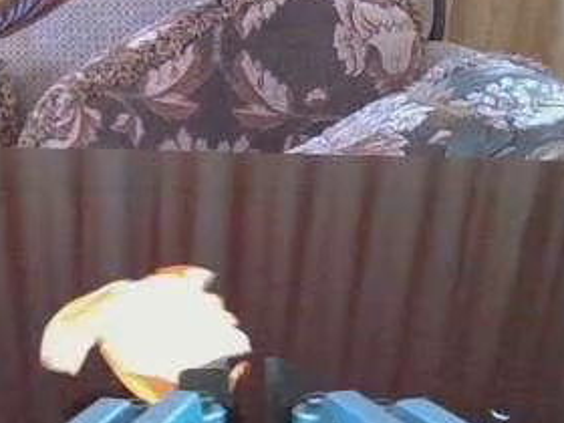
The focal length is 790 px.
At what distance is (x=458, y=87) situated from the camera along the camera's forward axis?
1324 mm

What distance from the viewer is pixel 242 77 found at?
1358mm

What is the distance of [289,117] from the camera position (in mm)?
1369

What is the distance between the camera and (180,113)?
1351mm

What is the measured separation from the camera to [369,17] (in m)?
1.38

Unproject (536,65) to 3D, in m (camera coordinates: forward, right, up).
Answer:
(1.400, 0.438, 0.253)

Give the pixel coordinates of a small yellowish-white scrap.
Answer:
[152, 323]

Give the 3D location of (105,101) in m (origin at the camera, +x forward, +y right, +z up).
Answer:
(1.335, -0.303, 0.190)

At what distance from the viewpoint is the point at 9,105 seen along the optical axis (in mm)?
1406

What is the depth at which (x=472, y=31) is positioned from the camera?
229.7 centimetres

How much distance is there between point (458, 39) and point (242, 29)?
1.10 meters

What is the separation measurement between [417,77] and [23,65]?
739 millimetres

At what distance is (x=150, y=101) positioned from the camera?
134.5 cm
